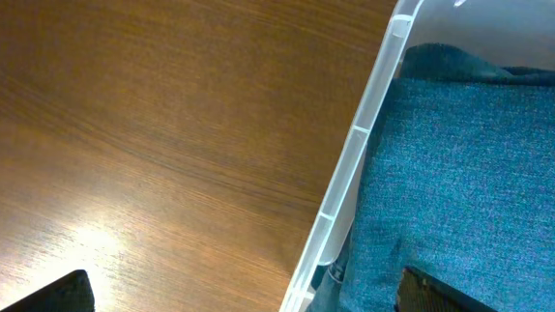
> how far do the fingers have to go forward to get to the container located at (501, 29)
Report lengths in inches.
Approx. 8.5 inches.
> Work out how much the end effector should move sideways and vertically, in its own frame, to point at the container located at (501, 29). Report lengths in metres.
Move 0.212 metres right and 0.067 metres up.
